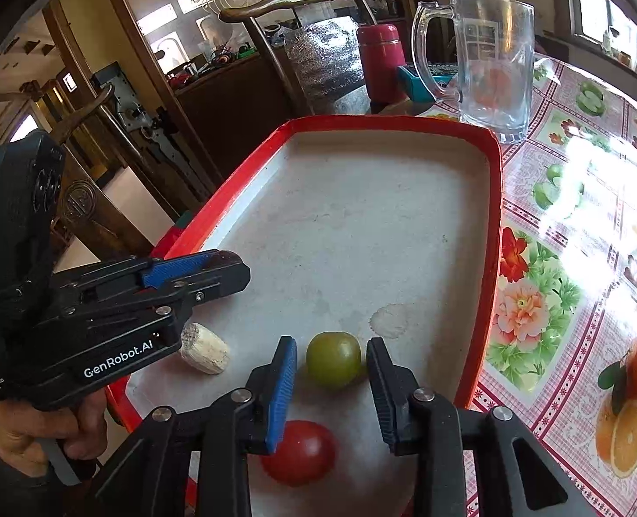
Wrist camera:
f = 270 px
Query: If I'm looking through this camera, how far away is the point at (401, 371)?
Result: approx. 8.9cm
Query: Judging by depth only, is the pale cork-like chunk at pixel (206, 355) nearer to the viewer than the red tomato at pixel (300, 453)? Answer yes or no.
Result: no
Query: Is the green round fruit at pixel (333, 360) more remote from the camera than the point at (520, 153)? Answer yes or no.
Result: no
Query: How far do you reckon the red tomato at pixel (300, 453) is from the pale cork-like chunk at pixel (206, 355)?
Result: approx. 7.6cm
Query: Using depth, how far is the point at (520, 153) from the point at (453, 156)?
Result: approx. 8.0cm
